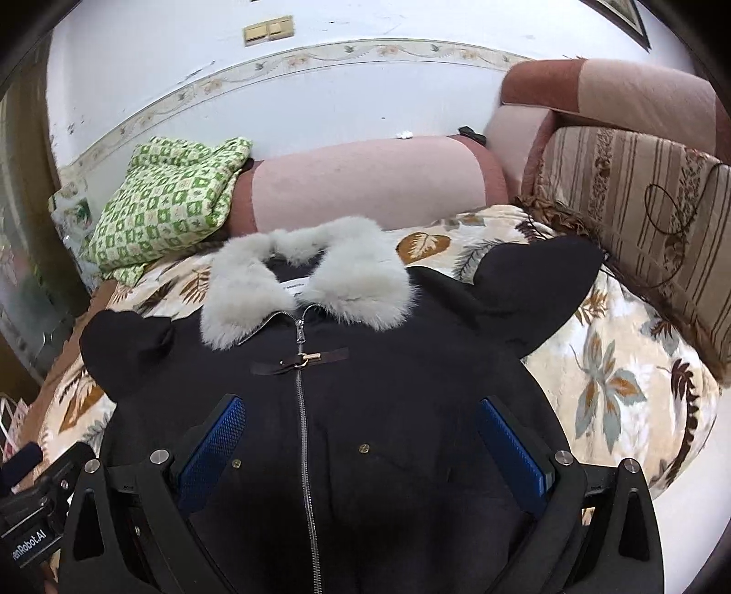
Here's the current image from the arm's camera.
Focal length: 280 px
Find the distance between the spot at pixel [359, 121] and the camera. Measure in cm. ~76.1 centimetres
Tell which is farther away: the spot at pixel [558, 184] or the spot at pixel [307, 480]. the spot at pixel [558, 184]
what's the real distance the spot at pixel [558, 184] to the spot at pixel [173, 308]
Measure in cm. ~97.7 centimetres
